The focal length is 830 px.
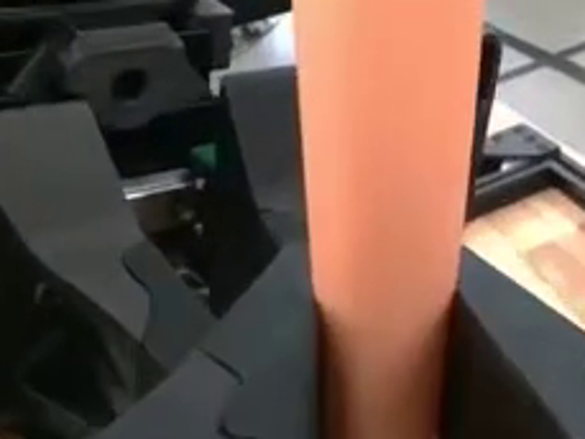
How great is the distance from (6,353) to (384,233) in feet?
0.282

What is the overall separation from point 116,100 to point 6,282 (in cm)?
4.4

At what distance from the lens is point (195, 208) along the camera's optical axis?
169 millimetres

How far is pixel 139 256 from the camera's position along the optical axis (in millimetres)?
128

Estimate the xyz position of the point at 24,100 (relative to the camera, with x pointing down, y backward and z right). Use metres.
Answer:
(-0.023, -0.156, -0.050)

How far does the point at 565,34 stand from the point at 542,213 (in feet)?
8.534

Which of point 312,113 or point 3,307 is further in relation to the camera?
point 3,307

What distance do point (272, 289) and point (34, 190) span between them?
0.053 meters

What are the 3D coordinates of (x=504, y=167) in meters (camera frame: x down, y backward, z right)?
(-0.043, -0.658, 0.169)

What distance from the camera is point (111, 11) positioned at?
166 mm

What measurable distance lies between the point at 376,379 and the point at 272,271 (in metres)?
0.017

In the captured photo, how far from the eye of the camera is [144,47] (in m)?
0.161

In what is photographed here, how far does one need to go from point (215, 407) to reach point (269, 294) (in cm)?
2.5

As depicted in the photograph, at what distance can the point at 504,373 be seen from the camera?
0.256ft

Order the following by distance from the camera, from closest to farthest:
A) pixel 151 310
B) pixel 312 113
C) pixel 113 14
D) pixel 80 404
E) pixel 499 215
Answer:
pixel 312 113 < pixel 151 310 < pixel 80 404 < pixel 113 14 < pixel 499 215

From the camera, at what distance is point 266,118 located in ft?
0.496

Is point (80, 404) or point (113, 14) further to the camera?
point (113, 14)

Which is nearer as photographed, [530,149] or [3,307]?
[3,307]

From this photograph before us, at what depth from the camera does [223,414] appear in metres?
0.065

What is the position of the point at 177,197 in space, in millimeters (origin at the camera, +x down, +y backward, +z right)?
(-5, -167, -23)

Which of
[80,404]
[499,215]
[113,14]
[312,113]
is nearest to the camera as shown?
[312,113]

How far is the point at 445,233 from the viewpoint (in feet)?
0.274

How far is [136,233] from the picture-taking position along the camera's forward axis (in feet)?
0.428
